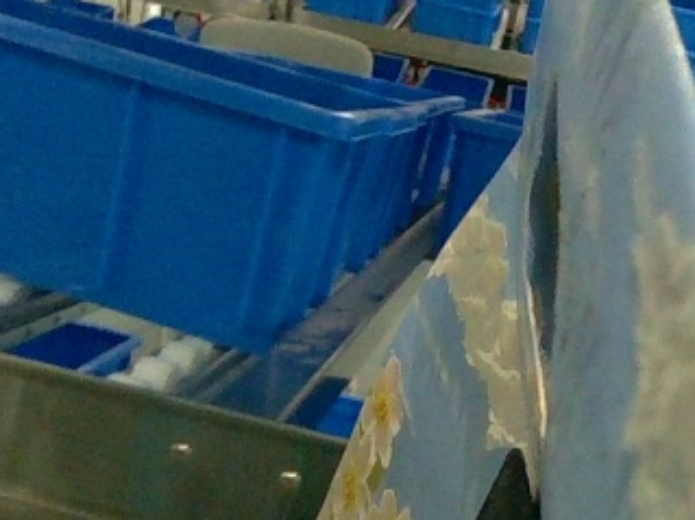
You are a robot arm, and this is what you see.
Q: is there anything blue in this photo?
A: yes, there is
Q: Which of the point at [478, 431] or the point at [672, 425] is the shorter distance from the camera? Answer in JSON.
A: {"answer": "point at [672, 425]"}
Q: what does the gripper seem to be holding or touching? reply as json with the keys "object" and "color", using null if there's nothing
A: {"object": "bag or pack with a flower print", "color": "light blue"}
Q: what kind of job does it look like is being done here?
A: sorting or picking items into bins
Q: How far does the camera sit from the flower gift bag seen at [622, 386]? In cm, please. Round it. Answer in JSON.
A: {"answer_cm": 7}
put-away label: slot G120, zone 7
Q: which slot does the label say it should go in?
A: G120
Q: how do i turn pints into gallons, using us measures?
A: divide the number of pints by 8, since there are 8 us pints in a us gallon.
